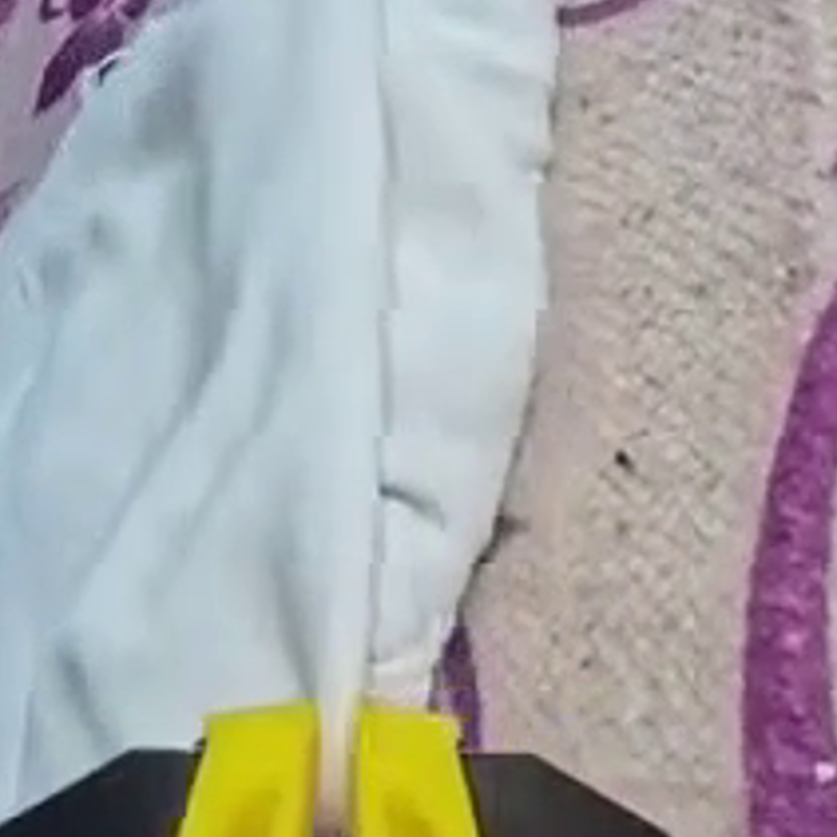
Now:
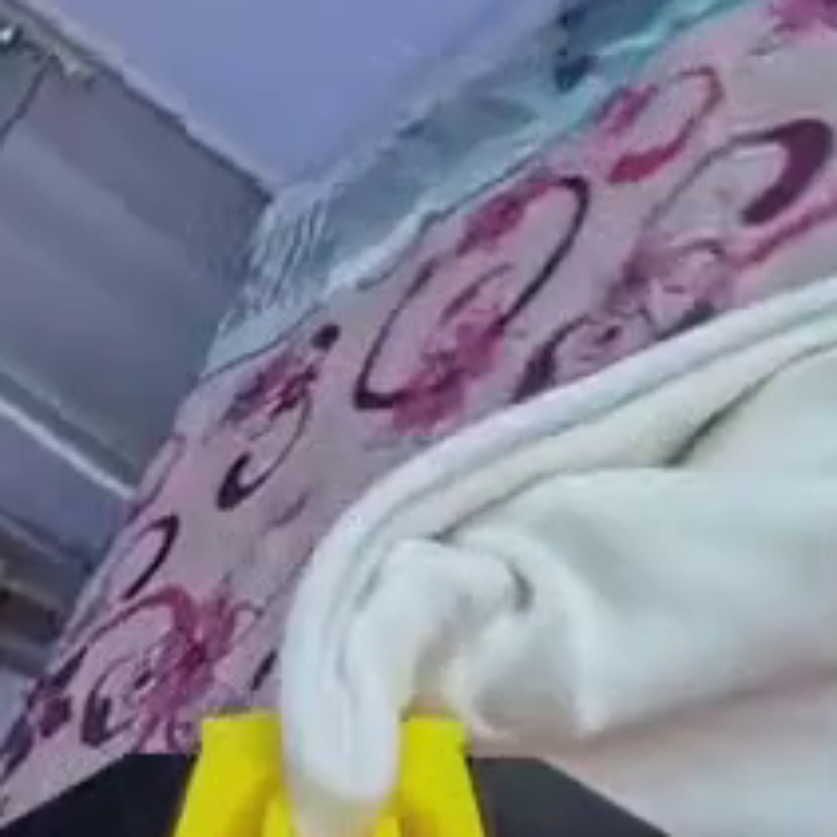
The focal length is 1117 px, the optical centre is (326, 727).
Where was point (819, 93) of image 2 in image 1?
out of view
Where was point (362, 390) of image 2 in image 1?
out of view
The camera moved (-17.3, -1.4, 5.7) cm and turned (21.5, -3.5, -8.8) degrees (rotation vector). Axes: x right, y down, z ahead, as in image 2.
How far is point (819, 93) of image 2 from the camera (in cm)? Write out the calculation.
In image 1: out of view, so can't triangulate
Estimated depth ≈ 50.4 cm
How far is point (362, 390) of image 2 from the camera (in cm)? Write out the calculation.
In image 1: out of view, so can't triangulate
Estimated depth ≈ 78.5 cm
